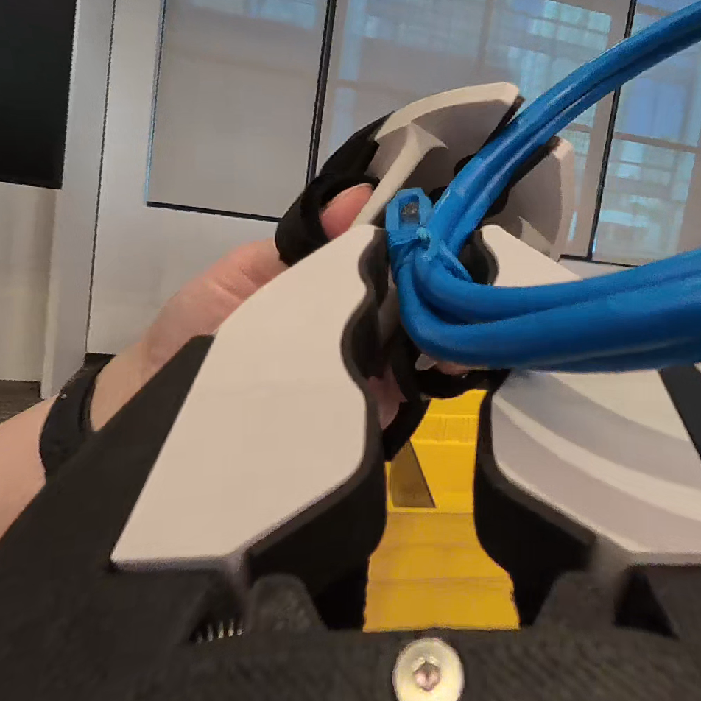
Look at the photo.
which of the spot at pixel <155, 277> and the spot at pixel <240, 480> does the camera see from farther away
The spot at pixel <155, 277>.
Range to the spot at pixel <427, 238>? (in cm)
Approximately 11.3 cm.
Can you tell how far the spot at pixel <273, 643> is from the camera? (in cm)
Approximately 5.9 cm.
